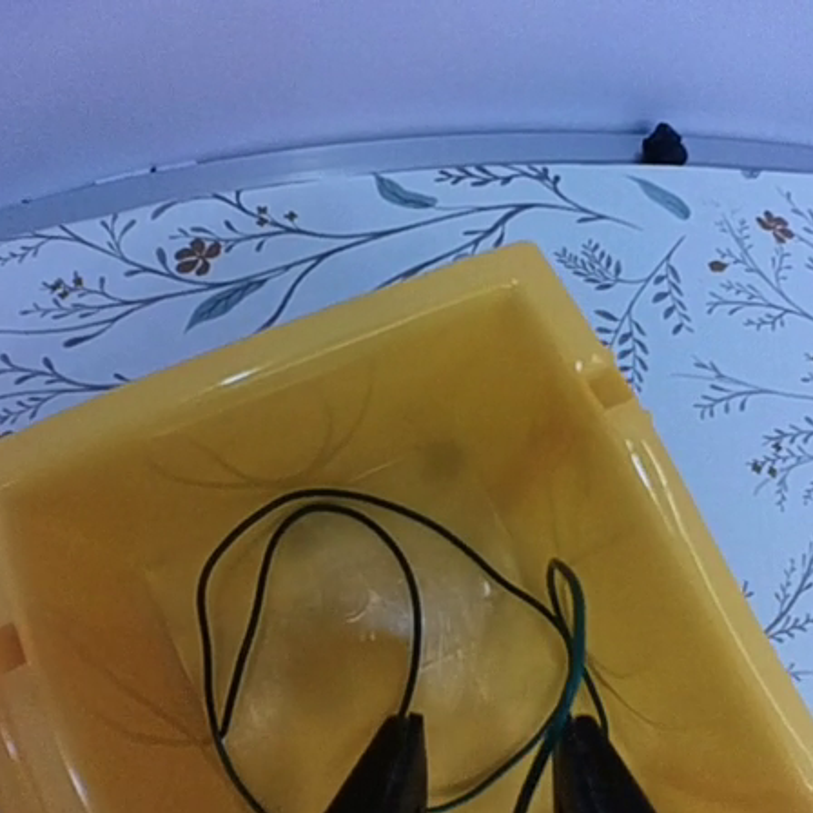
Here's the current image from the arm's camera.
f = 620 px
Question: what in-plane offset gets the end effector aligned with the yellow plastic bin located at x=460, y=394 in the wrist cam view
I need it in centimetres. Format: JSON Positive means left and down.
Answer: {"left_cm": 0.7, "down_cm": -3.2}

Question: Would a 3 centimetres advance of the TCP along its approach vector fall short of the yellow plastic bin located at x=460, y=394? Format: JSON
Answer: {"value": true}

